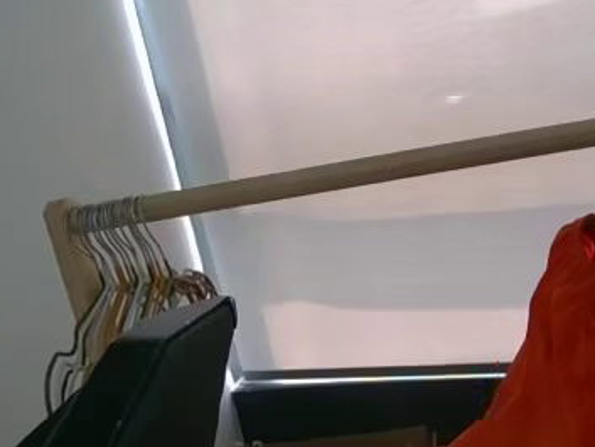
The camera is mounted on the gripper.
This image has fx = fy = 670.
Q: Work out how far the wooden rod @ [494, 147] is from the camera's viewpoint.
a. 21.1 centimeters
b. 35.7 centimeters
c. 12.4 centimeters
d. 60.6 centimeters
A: d
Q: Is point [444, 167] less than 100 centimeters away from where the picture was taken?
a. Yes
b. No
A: a
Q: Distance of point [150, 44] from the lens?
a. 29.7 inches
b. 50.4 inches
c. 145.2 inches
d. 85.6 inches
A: b
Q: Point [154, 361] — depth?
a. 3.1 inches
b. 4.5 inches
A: a
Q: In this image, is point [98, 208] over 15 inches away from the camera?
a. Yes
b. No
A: a
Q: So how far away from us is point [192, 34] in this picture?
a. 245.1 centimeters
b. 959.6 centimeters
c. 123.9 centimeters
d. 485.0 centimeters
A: c
